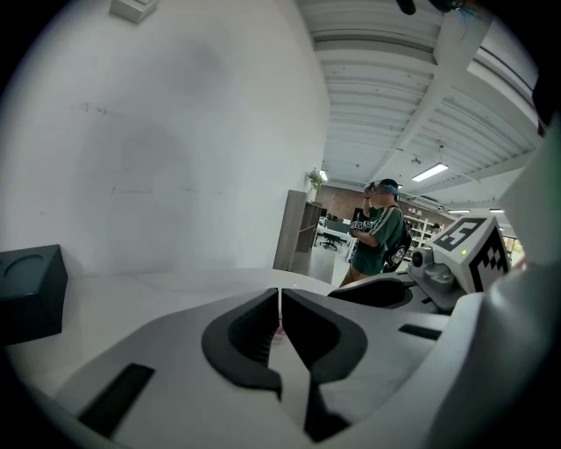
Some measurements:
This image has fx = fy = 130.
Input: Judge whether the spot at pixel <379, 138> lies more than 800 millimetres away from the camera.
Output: Yep
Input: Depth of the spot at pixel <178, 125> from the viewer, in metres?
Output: 0.221 metres
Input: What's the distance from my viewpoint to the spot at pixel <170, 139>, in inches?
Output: 8.6 inches
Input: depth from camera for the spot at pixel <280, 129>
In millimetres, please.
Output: 593 millimetres
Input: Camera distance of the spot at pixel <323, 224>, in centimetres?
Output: 329.9 centimetres
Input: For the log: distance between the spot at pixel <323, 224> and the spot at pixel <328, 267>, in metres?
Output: 2.209 metres
